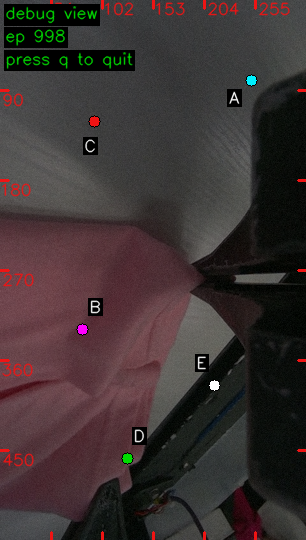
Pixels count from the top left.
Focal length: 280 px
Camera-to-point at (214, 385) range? 0.284 m.
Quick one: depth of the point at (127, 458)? 0.196 m.
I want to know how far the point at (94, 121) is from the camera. 0.095 m.
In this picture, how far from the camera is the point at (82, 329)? 0.141 m.
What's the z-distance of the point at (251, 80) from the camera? 0.114 m.
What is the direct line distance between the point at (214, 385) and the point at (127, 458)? 0.121 m.
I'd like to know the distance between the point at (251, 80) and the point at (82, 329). 0.137 m.
